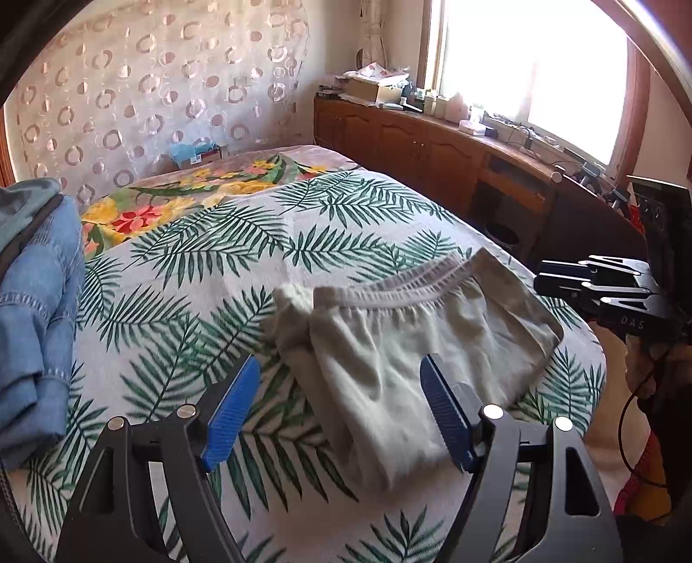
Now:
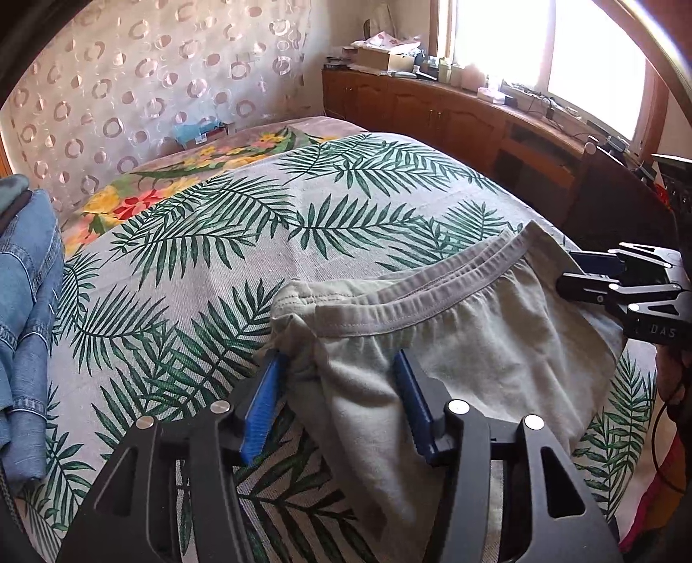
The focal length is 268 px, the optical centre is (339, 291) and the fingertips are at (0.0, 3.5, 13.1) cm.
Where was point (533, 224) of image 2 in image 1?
[483, 249]
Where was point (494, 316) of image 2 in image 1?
[440, 318]
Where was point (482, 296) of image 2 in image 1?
[433, 305]
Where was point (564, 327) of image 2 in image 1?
[499, 329]
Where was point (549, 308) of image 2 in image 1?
[488, 314]
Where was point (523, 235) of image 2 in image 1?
[473, 258]
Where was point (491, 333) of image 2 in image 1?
[439, 328]
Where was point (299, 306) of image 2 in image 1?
[296, 300]
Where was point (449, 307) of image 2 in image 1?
[410, 305]
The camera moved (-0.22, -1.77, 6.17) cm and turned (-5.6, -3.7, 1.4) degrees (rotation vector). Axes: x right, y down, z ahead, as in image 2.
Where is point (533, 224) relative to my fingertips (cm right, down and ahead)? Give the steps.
Match in image 1: (483, 249)
Lens distortion: too large to triangulate
Depth ≈ 15.3 cm
Right of the camera ≈ 14.1 cm
Down from the camera ≈ -4.9 cm
Offset = (right, down, depth) - fingertips = (14.1, -4.9, 15.3) - (0.0, 3.5, 13.1) = (14.1, -8.4, 2.2) cm
Between the fingers? no
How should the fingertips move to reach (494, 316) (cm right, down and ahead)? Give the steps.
Match in image 1: (440, 318)
Lens distortion: too large to triangulate
Depth ≈ 12.6 cm
Right of the camera ≈ 8.3 cm
Down from the camera ≈ 1.3 cm
Offset = (right, down, depth) - fingertips = (8.3, 1.3, 12.6) - (0.0, 3.5, 13.1) = (8.3, -2.2, -0.5) cm
Between the fingers? no
